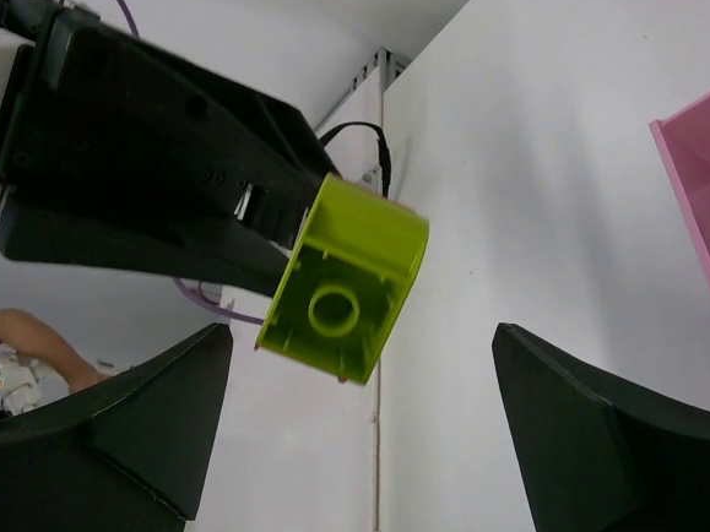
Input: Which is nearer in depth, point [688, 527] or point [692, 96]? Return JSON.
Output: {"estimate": "point [688, 527]"}
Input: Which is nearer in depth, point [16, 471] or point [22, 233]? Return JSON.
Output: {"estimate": "point [16, 471]"}
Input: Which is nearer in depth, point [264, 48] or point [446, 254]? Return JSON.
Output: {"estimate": "point [446, 254]"}
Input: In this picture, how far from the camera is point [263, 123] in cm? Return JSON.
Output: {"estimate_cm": 20.2}
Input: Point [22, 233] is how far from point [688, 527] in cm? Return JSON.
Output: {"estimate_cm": 19.1}
